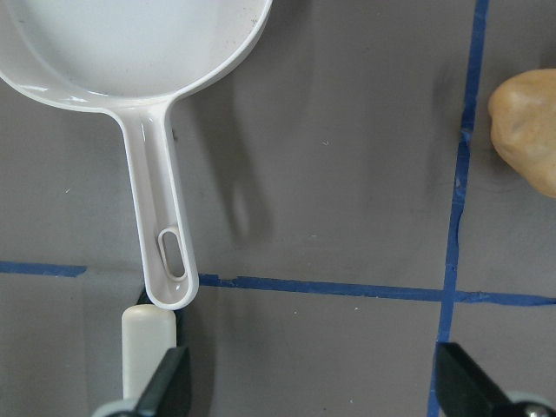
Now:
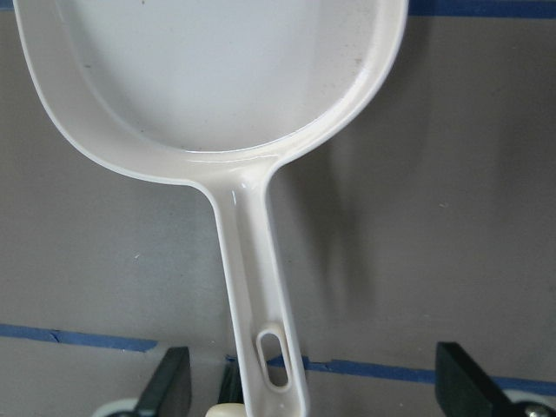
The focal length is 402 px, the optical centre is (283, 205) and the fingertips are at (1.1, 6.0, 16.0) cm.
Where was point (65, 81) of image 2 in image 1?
out of view
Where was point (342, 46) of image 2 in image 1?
[241, 9]
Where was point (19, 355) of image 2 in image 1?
out of view
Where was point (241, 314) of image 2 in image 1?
[144, 217]
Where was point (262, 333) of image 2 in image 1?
[163, 231]
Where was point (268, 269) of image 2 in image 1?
[167, 180]
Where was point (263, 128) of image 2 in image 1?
[174, 80]
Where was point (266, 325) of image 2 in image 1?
[166, 227]
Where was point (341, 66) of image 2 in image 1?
[241, 25]
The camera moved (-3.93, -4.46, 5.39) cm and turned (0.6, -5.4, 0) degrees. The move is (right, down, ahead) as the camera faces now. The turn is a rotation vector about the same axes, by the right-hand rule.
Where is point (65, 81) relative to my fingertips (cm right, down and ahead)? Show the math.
Same point in image 1: out of view, so can't triangulate
Depth by eye ~ 23.5 cm
Right of the camera = (x - centre x) * depth / focal length = (65 - 283) * 23.5 / 402 = -12.7 cm
Down from the camera = (y - centre y) * depth / focal length = (81 - 205) * 23.5 / 402 = -7.2 cm
From the fingertips = (right, down, depth) - fingertips = (-12.7, -7.2, 23.5) - (1.1, 6.0, 16.0) = (-13.8, -13.2, 7.5) cm
Would the fingertips close on that exact spot? no
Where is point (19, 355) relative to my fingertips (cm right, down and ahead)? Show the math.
Same point in image 1: out of view, so can't triangulate
Depth by eye ~ 30.8 cm
Right of the camera ~ -20.4 cm
Down from the camera ~ 11.6 cm
From the fingertips = (right, down, depth) - fingertips = (-20.4, 11.6, 30.8) - (1.1, 6.0, 16.0) = (-21.5, 5.6, 14.8) cm
Would the fingertips close on that exact spot? no
